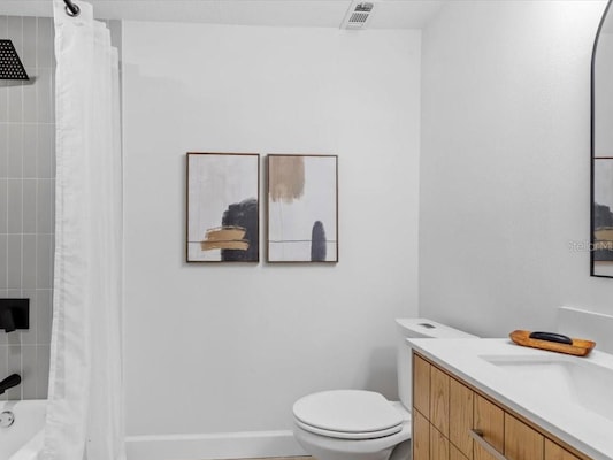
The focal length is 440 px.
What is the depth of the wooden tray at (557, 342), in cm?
123.9
